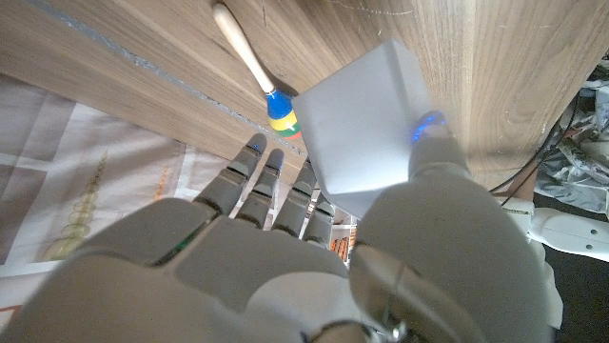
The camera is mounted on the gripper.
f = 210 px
The surface at (x=426, y=64) has a depth from the camera of 10 inches.
From the viewpoint of this photo, the surface at (x=88, y=134) is 17 inches away.
Measured from the camera, the surface at (x=330, y=41) is 9 inches away.
As the crow flies, the surface at (x=472, y=89) to the surface at (x=115, y=106) is 24 inches.
The distance between the camera and the surface at (x=472, y=89) comes out to 11 inches.
The picture puts the surface at (x=198, y=118) at a depth of 17 inches.
The straight-line distance between the surface at (x=88, y=134) and the surface at (x=198, y=118) is 9 inches.
